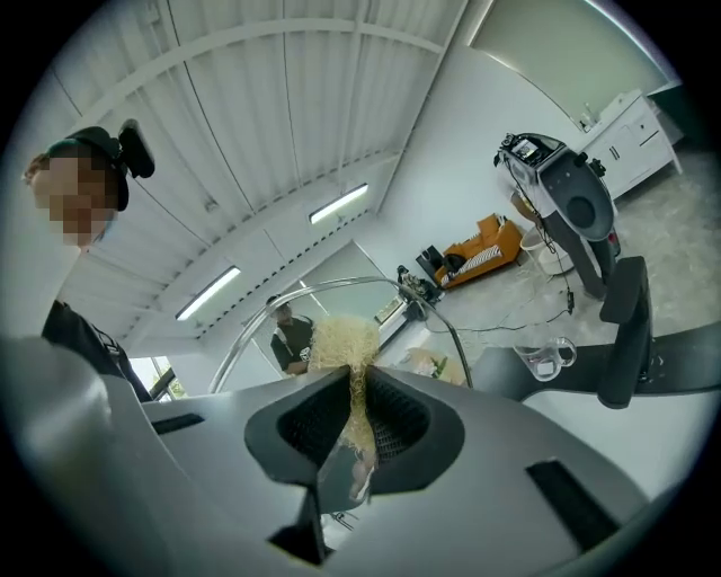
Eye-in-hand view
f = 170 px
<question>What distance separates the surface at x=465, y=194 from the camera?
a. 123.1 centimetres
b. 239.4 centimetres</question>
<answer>b. 239.4 centimetres</answer>
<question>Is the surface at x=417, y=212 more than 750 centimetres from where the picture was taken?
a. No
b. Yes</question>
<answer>a. No</answer>
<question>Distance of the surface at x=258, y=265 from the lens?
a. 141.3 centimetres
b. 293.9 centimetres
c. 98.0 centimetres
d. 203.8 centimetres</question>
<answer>b. 293.9 centimetres</answer>
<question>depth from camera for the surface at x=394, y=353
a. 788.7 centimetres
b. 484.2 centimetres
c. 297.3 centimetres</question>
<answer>c. 297.3 centimetres</answer>
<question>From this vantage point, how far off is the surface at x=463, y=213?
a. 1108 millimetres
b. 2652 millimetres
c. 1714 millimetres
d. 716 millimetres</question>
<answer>b. 2652 millimetres</answer>
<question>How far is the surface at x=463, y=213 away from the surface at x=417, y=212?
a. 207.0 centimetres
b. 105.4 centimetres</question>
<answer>b. 105.4 centimetres</answer>
